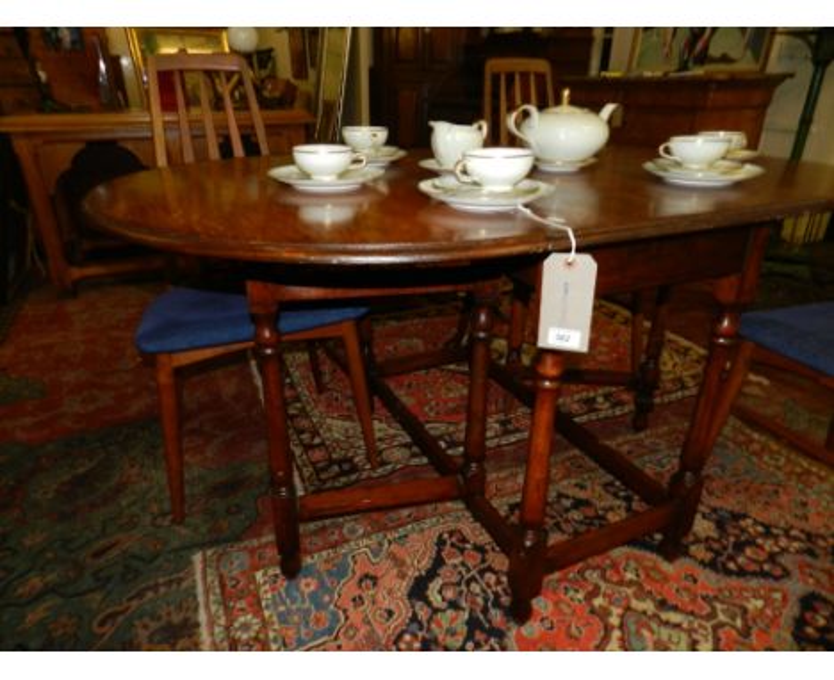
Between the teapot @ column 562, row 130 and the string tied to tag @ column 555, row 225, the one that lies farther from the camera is the teapot.
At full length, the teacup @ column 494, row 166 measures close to 9.3 centimeters.
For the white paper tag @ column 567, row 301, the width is 5.8 centimeters.
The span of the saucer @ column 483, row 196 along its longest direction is 15.0 centimeters.
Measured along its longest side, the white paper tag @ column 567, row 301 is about 10.6 centimeters.
